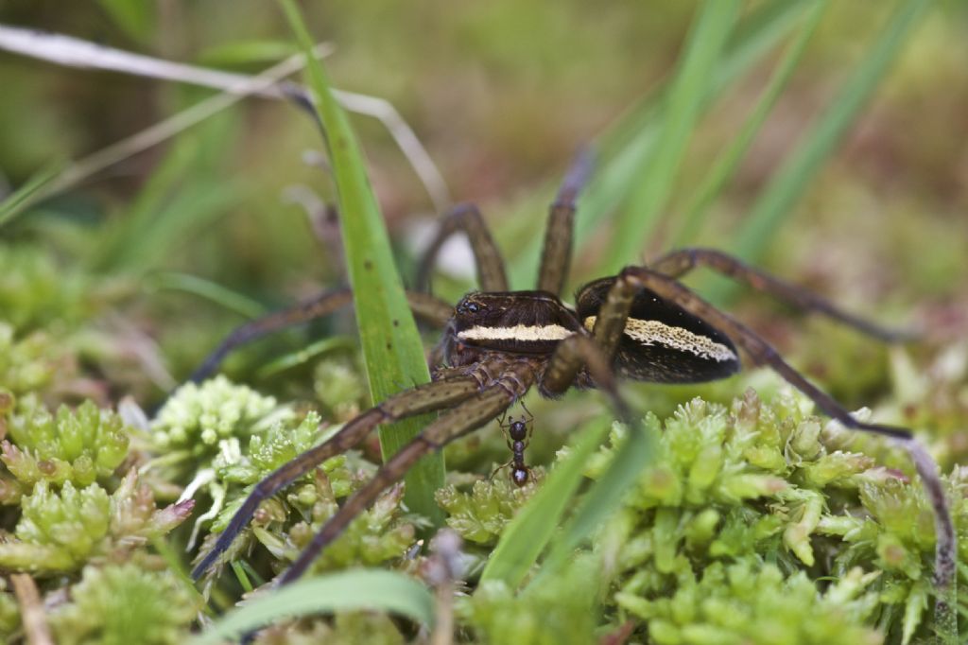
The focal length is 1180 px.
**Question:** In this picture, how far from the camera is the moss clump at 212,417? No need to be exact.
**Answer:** roughly 79 mm

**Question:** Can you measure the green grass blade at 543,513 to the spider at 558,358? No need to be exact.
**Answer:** roughly 15 mm

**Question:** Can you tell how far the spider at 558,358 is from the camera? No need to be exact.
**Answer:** roughly 78 mm

